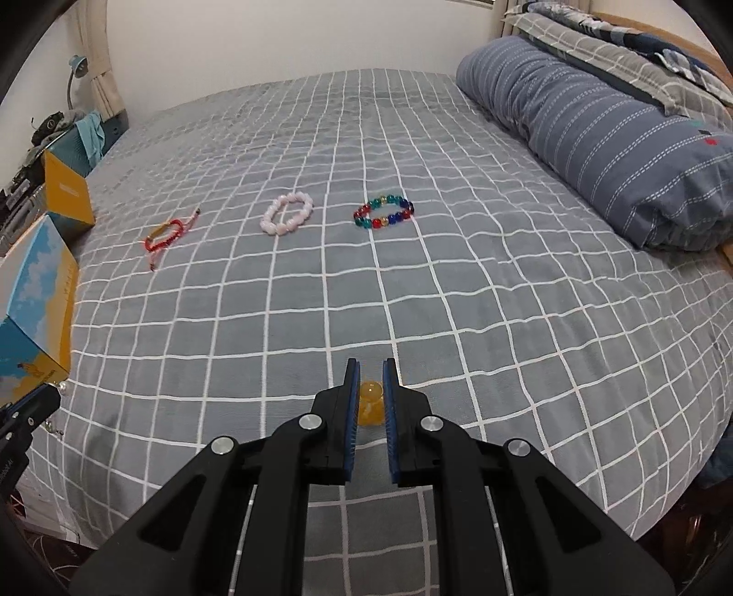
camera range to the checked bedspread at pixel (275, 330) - 215 mm
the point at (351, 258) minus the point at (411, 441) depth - 195 mm
